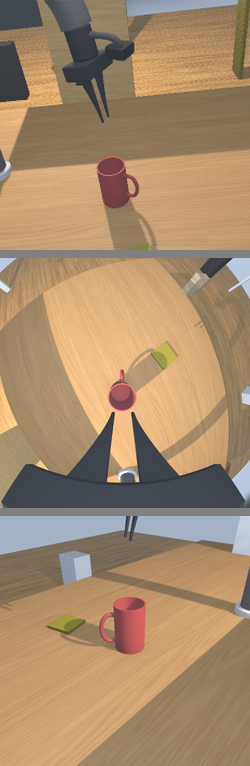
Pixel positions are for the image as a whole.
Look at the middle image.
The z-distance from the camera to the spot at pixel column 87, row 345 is 384 millimeters.
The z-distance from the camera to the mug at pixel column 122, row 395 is 401 millimeters.
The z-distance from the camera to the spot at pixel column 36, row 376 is 375 millimeters.
